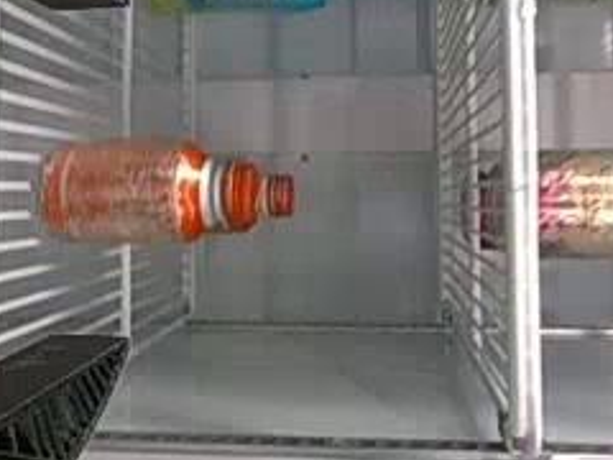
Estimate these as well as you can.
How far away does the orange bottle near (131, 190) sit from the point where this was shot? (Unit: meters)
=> 0.329m
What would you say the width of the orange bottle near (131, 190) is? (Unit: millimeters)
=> 60mm
